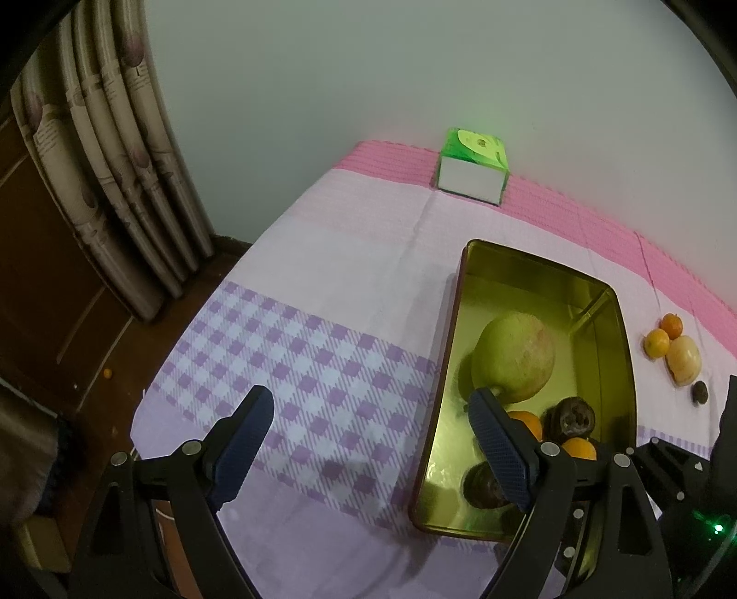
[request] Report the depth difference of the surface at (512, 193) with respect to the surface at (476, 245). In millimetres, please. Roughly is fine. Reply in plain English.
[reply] Something like 137 mm.
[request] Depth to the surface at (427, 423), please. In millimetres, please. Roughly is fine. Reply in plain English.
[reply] The camera is 194 mm from the surface at (427, 423).
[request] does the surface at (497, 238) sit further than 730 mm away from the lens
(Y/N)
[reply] N
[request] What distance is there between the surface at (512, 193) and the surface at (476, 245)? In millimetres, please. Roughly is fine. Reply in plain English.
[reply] Just about 224 mm.
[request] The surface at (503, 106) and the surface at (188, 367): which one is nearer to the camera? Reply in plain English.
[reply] The nearer one is the surface at (188, 367).
